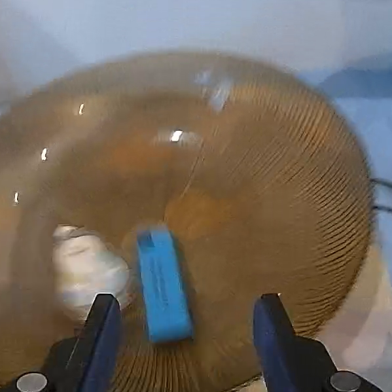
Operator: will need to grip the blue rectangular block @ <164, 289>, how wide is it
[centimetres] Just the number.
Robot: 2.7
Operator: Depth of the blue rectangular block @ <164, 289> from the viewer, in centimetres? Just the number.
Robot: 23.7
